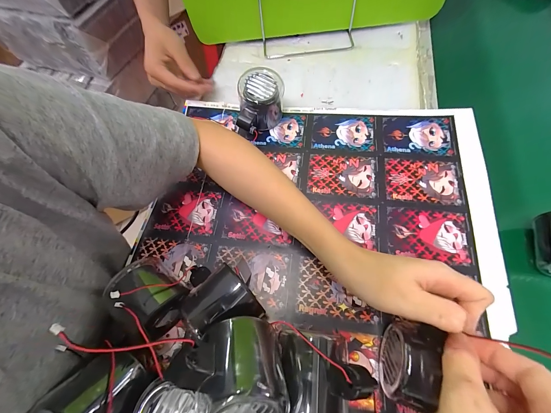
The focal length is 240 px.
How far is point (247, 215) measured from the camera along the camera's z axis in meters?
0.287

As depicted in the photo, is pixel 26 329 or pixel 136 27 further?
pixel 136 27

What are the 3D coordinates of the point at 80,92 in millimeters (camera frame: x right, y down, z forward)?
(-147, -86, 184)

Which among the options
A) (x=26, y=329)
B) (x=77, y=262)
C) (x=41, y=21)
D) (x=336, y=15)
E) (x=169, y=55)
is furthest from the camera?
(x=41, y=21)

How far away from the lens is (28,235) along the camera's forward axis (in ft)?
0.531

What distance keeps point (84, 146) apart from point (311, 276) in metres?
0.226

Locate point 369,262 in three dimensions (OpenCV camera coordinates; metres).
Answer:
(0.076, 0.045, 0.196)

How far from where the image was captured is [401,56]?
37.5 centimetres

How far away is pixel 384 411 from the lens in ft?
0.664

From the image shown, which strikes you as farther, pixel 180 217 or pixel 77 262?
pixel 180 217

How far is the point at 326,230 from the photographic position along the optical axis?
0.218 metres

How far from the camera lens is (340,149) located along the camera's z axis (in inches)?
12.27

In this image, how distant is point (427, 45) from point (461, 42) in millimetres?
378

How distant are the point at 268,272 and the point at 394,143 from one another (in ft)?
0.726

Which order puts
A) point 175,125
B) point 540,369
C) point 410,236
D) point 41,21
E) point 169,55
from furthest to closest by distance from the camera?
1. point 41,21
2. point 169,55
3. point 410,236
4. point 175,125
5. point 540,369

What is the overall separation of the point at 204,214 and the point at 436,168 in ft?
0.919

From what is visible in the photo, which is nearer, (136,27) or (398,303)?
(398,303)

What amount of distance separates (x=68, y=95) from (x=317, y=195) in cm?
23.9

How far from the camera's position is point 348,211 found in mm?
277

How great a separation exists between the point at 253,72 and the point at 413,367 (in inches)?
13.11

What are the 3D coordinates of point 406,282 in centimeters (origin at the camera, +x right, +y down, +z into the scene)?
(9.5, 5.6, 17.7)

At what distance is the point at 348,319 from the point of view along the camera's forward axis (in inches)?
9.20

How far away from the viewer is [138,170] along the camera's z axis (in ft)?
0.722
